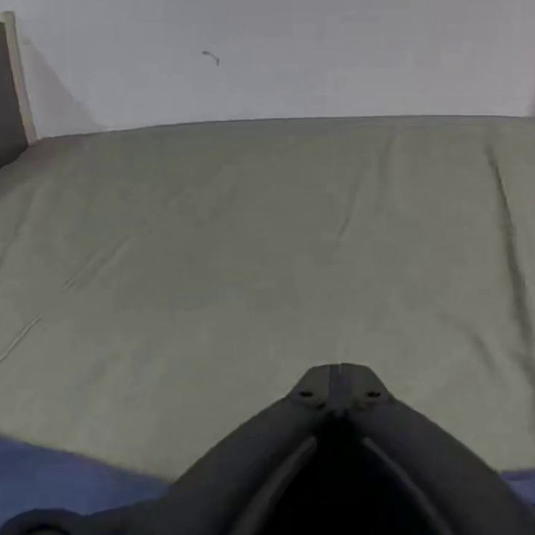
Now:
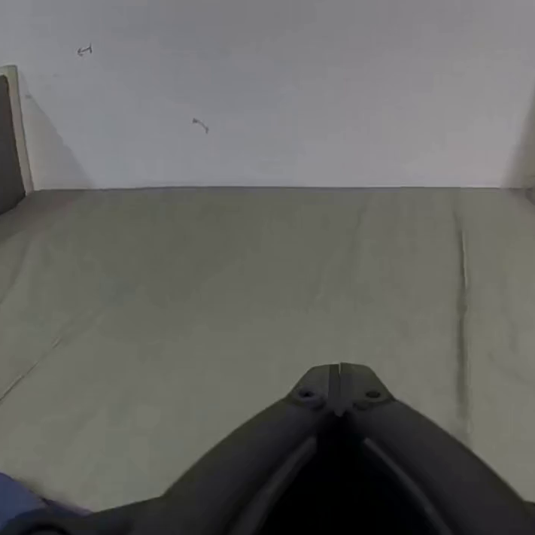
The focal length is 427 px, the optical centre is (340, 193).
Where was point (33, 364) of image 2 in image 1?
[41, 315]
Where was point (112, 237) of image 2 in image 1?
[122, 176]
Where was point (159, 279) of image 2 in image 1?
[176, 214]
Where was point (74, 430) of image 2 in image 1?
[90, 386]
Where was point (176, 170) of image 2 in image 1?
[186, 106]
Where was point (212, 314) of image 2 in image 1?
[238, 246]
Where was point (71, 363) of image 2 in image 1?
[83, 311]
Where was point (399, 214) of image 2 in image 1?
[426, 141]
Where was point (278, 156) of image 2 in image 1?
[295, 86]
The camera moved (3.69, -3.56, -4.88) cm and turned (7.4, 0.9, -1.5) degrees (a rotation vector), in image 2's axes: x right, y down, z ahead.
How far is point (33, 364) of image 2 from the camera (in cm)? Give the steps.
Match in image 1: (41, 315)
Lens distortion: too large to triangulate
Depth: about 40.3 cm
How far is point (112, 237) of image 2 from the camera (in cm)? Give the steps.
Match in image 1: (122, 176)
Lens distortion: too large to triangulate
Depth: about 76.9 cm
